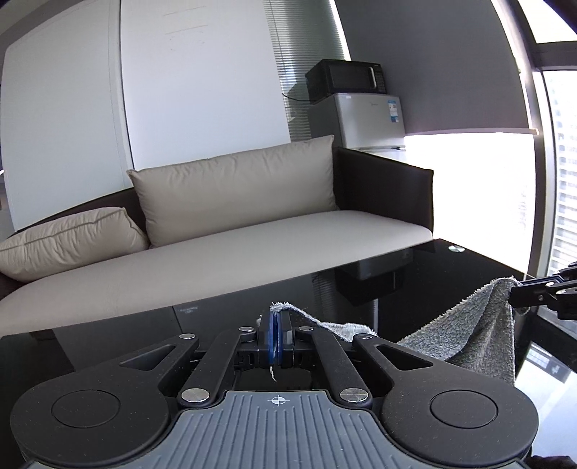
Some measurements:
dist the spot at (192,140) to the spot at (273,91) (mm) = 552
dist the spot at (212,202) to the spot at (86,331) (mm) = 820
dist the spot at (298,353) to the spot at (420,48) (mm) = 1748
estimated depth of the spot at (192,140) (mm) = 1379
